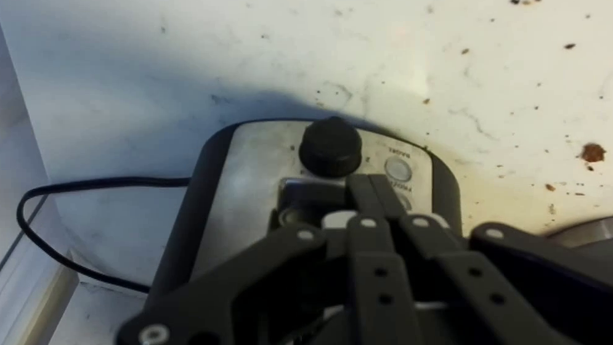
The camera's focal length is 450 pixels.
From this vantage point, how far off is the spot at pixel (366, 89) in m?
Close to 0.228 m.
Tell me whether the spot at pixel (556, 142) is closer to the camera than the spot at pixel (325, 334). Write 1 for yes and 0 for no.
0
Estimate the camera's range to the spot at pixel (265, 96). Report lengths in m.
Approximately 0.242 m.
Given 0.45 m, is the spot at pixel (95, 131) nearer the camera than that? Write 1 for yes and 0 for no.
1
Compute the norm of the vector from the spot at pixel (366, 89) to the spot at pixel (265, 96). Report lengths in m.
The distance is about 0.054 m.
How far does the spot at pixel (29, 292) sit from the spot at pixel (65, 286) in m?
That's roughly 0.034 m.
